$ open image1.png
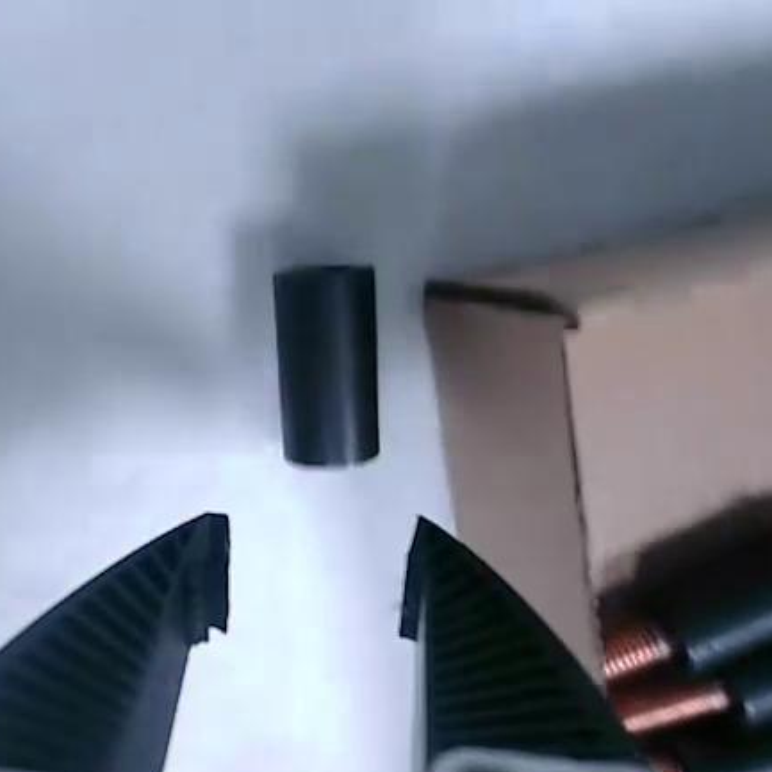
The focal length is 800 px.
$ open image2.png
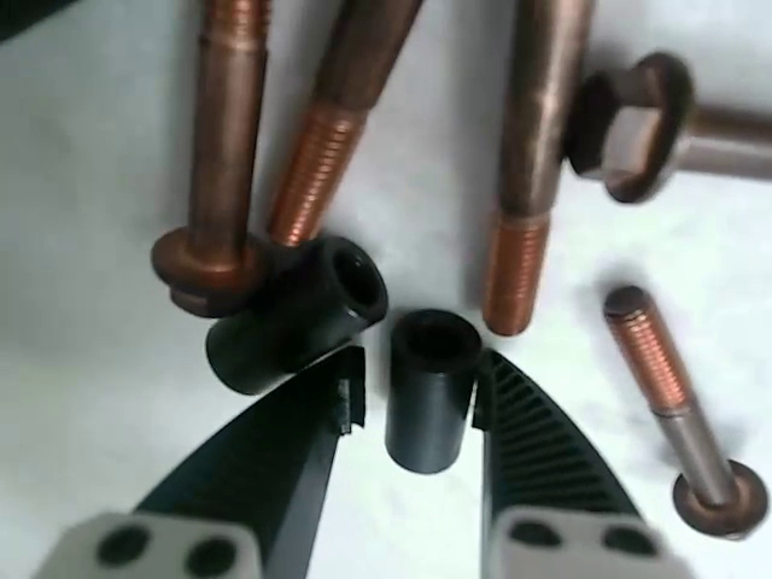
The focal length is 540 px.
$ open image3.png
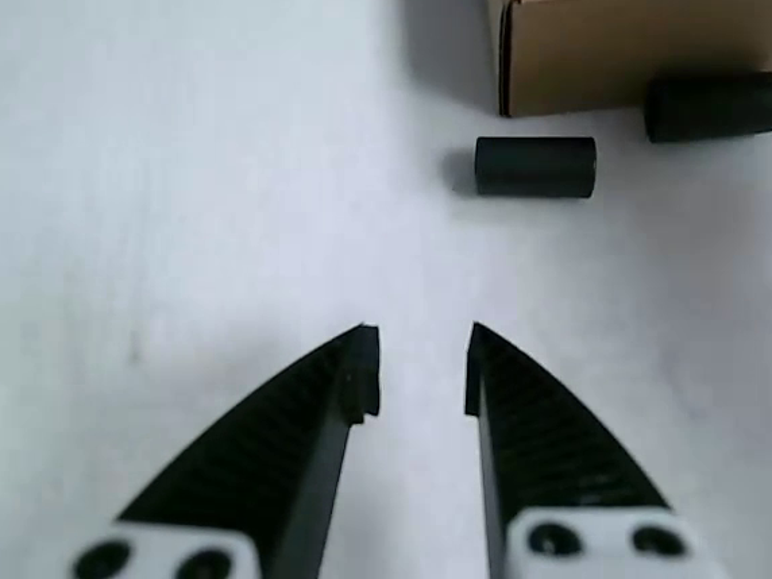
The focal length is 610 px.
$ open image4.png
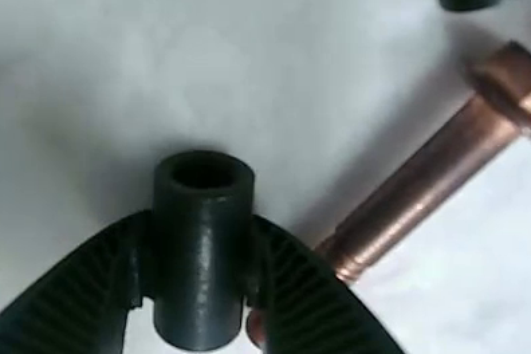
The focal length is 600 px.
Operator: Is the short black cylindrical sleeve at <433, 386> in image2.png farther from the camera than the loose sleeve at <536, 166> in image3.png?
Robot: No
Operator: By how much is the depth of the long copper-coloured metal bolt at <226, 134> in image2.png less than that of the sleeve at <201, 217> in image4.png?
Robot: 1.6 inches
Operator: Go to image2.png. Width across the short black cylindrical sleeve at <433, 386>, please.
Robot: About 0.7 inches
